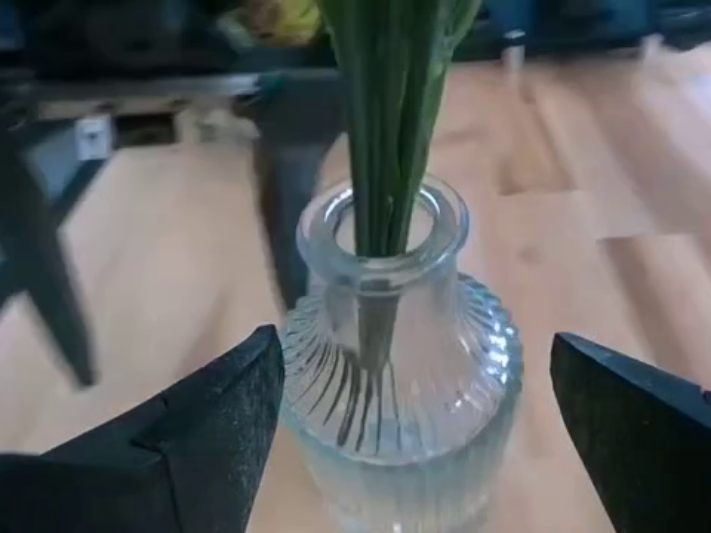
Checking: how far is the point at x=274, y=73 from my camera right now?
Approximately 0.149 m
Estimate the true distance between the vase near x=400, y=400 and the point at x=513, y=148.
Approximately 0.208 m
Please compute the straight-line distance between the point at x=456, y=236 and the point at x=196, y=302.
Approximately 0.155 m
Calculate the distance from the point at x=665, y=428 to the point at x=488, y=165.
Approximately 0.213 m
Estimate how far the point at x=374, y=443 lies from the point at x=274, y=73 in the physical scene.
Approximately 0.112 m
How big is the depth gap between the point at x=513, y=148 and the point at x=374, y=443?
Approximately 0.164 m
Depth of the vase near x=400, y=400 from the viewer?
Approximately 0.107 m
